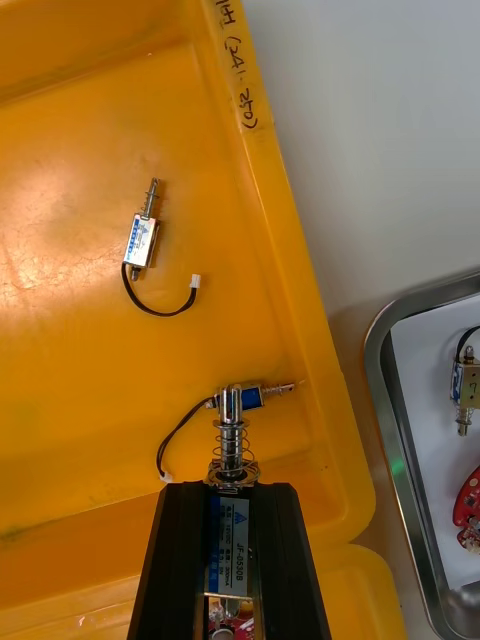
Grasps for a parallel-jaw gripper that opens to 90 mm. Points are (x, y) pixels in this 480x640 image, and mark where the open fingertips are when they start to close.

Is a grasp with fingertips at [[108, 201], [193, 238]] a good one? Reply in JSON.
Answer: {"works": true}

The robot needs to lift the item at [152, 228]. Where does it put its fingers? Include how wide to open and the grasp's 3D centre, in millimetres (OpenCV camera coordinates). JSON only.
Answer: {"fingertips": [[120, 215], [177, 231]], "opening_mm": 36, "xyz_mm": [-49, -53, 239]}

